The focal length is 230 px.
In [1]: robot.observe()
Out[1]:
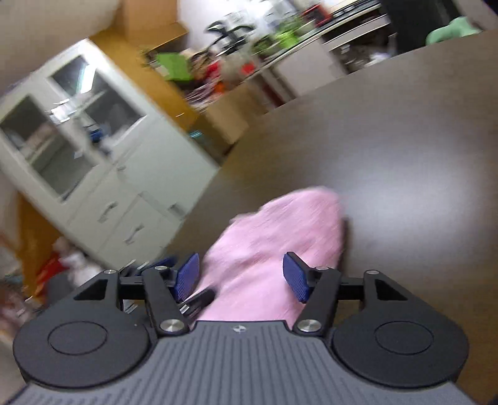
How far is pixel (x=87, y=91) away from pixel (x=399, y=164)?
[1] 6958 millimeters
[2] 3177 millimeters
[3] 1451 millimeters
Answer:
3
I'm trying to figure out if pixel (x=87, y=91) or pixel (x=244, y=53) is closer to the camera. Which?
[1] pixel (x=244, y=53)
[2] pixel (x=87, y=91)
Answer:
2
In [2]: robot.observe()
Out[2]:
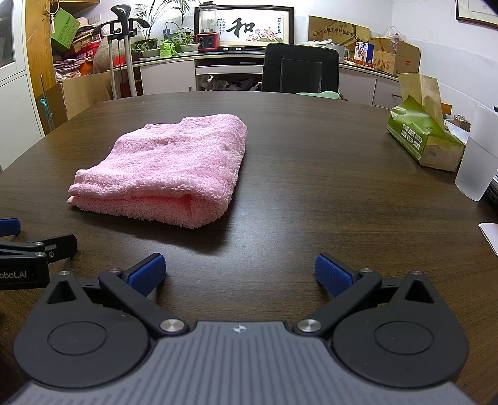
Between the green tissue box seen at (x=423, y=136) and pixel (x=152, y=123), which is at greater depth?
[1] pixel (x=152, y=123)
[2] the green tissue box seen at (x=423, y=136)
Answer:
1
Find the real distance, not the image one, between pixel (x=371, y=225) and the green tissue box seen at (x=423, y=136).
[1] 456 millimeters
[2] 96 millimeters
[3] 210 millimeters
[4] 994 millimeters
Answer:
3
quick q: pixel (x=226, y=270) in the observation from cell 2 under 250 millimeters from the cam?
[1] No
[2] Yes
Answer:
2
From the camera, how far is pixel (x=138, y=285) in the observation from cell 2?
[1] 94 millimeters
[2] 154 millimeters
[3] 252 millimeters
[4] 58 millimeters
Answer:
1
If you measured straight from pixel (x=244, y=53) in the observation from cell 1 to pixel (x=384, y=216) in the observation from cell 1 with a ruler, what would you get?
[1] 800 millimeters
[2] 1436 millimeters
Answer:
2
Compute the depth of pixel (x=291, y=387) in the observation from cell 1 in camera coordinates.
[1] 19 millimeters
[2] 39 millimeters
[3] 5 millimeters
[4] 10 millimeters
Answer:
2
